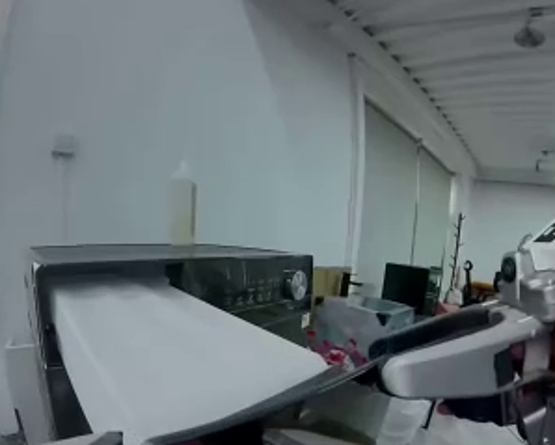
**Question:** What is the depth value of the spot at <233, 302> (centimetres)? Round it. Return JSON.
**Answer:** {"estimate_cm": 46}

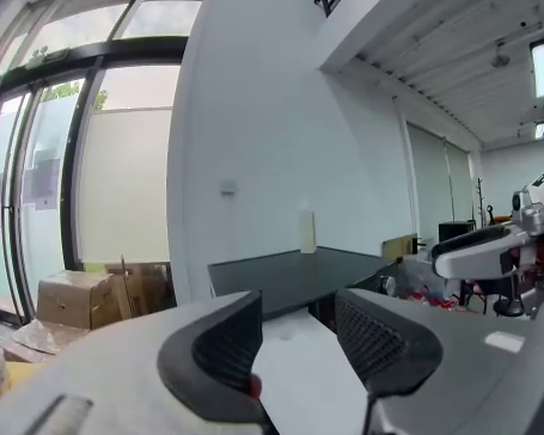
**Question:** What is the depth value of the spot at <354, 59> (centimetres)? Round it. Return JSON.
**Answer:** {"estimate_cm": 137}

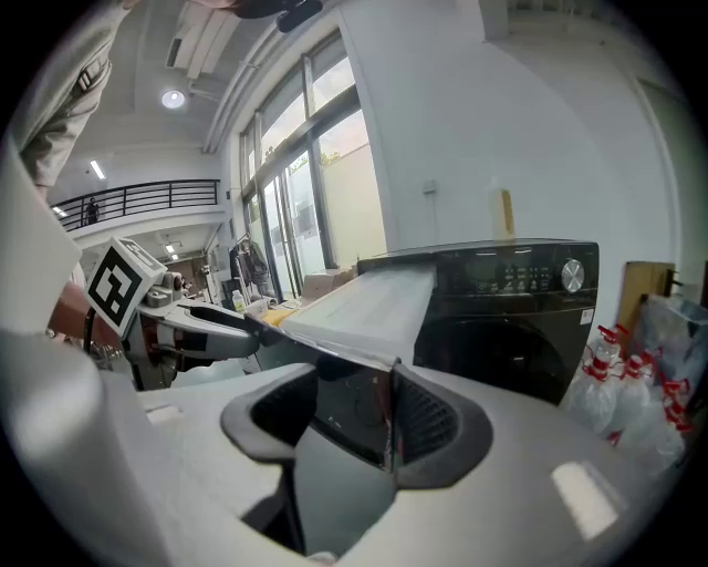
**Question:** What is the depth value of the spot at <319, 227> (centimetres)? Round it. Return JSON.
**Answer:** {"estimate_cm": 202}

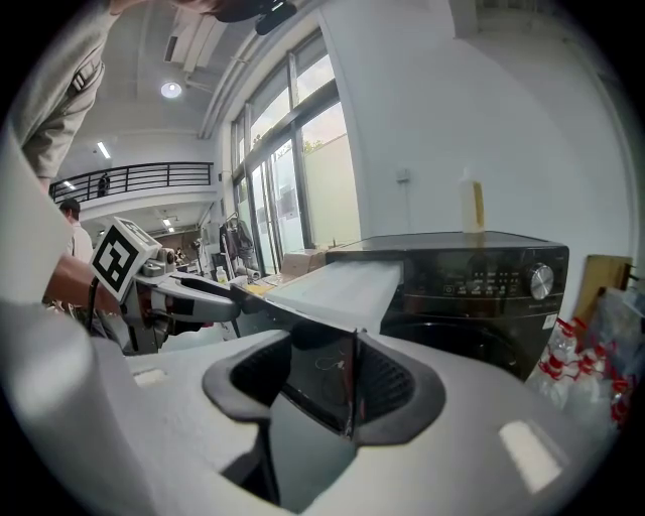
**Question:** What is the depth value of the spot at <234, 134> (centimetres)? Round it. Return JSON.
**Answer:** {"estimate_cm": 311}

